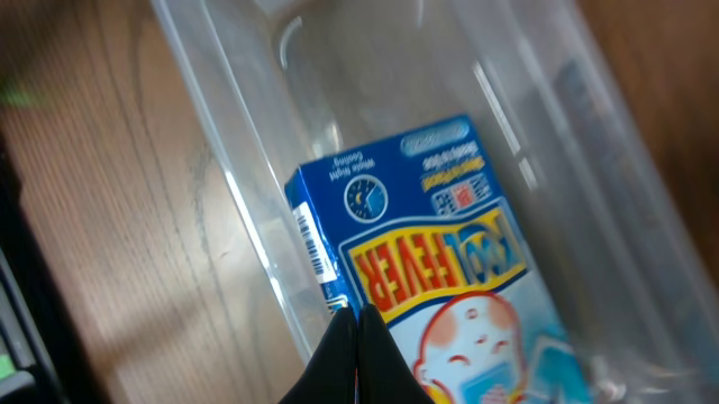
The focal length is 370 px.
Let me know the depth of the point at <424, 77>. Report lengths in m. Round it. 0.22
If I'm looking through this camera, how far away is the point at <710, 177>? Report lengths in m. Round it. 0.19
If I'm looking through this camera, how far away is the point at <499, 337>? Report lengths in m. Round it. 0.17
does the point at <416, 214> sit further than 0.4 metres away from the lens no
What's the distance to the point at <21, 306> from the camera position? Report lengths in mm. 258
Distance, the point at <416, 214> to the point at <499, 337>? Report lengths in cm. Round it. 7
